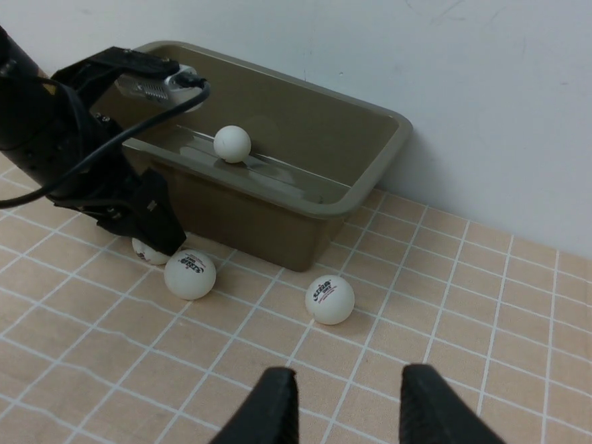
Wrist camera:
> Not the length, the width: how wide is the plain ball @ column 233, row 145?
Roughly 4.0 centimeters.
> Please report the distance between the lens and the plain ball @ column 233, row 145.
Roughly 64.7 centimeters.
